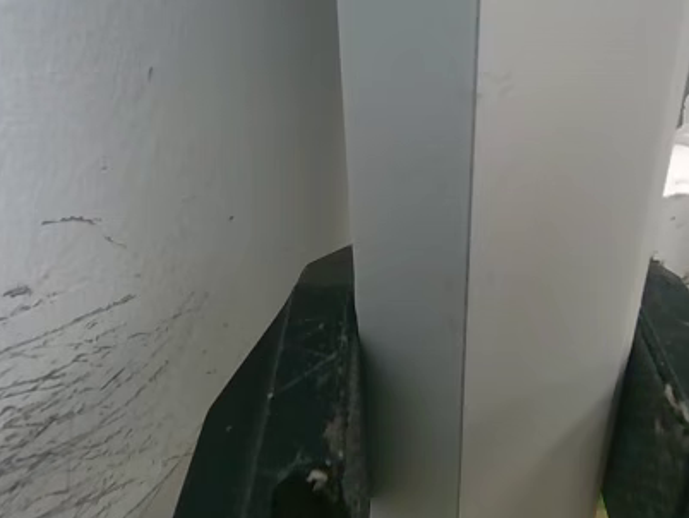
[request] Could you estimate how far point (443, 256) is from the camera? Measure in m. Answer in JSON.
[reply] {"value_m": 0.060}
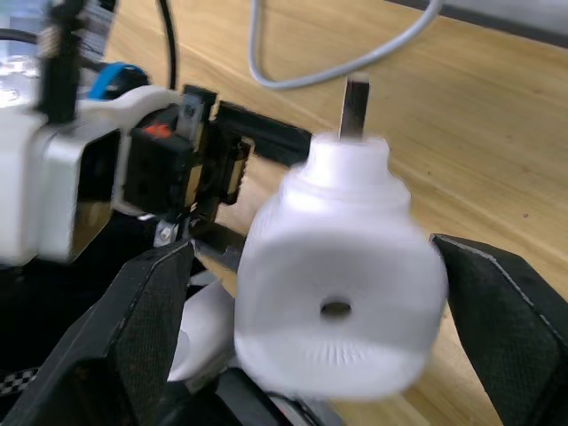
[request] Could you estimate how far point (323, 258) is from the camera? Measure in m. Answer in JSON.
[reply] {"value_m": 0.080}
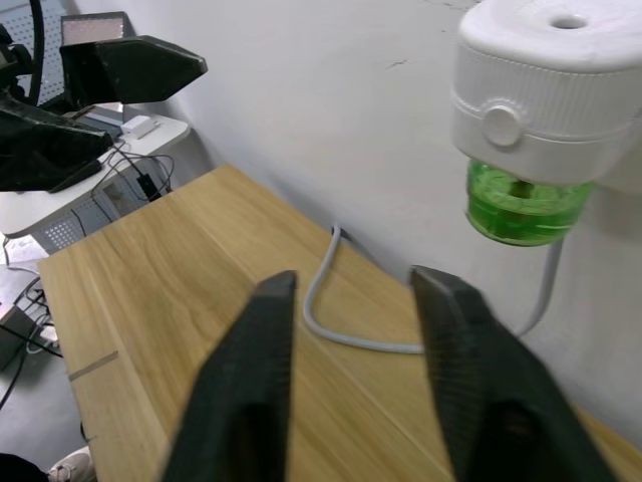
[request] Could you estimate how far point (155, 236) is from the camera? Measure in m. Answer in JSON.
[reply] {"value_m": 0.477}
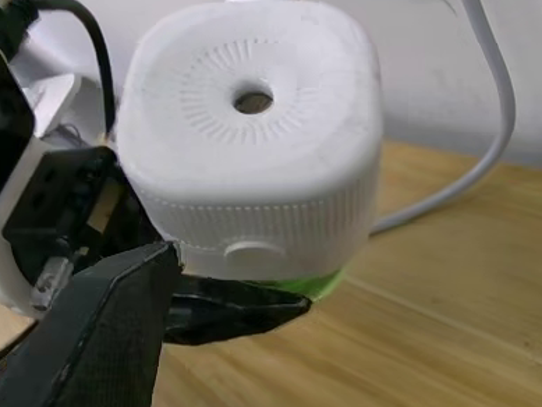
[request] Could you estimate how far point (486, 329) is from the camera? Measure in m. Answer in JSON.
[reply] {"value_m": 0.251}
